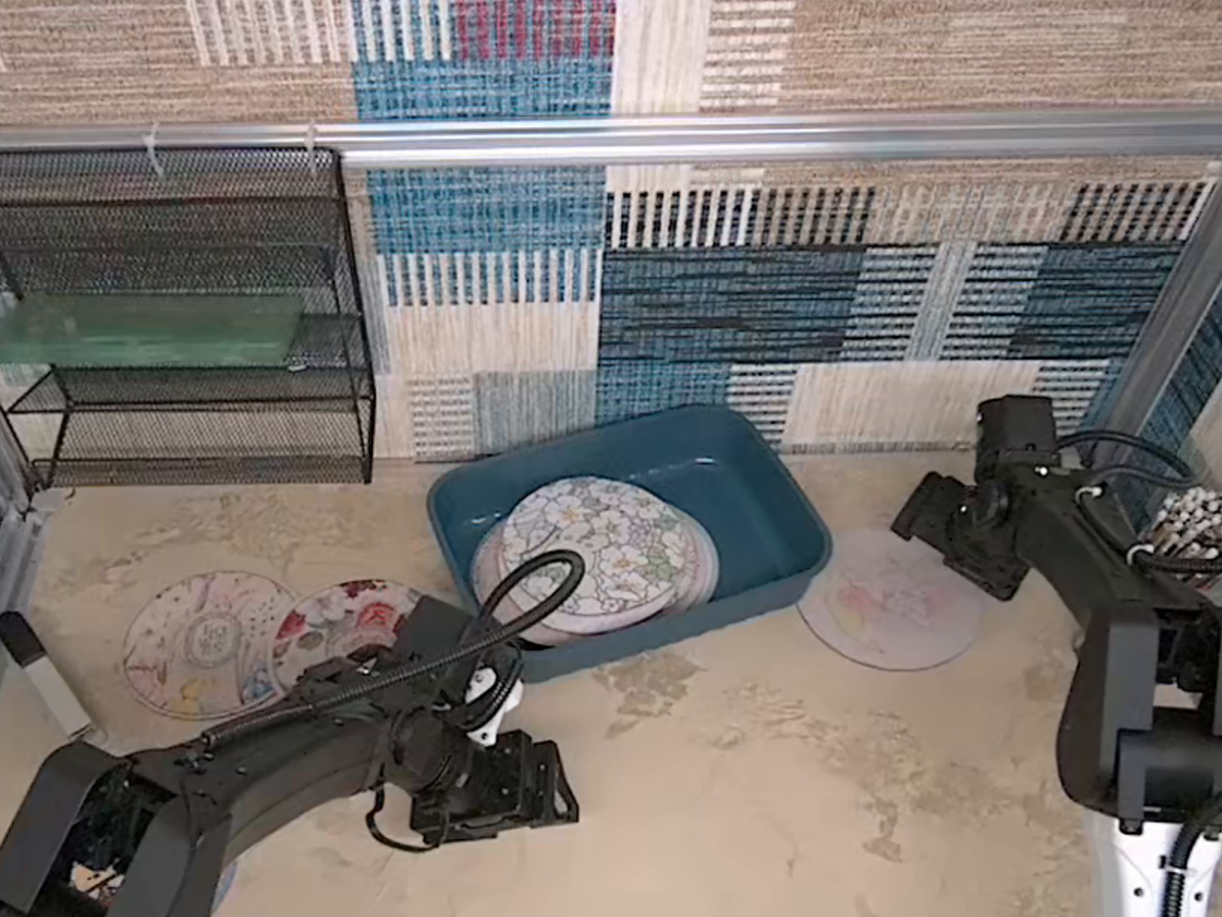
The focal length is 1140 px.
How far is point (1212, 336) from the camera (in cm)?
108.7
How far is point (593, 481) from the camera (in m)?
1.173
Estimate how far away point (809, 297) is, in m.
1.123
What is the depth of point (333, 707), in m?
0.667
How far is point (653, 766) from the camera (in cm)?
102.4
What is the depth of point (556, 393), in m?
1.206
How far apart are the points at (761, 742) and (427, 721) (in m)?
0.408
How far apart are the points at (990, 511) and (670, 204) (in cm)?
40.2
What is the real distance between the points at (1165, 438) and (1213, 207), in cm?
23.7
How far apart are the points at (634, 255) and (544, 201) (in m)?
0.105
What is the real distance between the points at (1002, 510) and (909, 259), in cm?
33.7
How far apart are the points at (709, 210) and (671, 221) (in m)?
0.035
